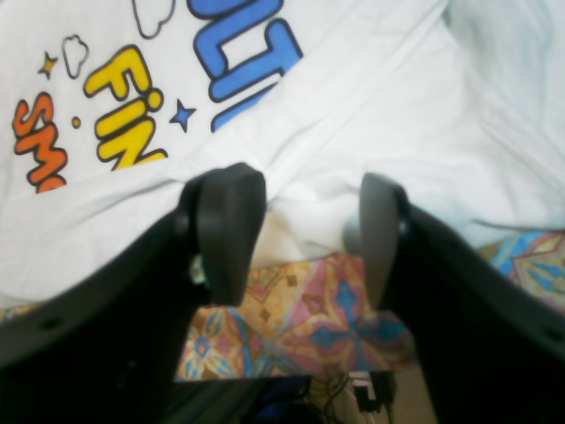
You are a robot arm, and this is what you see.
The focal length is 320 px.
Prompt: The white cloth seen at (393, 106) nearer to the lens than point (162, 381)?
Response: No

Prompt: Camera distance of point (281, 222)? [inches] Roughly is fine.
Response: 9 inches

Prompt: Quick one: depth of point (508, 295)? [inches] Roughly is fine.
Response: 2 inches

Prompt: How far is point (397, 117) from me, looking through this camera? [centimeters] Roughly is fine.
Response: 18 centimeters

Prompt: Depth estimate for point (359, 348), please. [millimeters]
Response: 201 millimeters

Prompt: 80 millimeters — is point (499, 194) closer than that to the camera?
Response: No

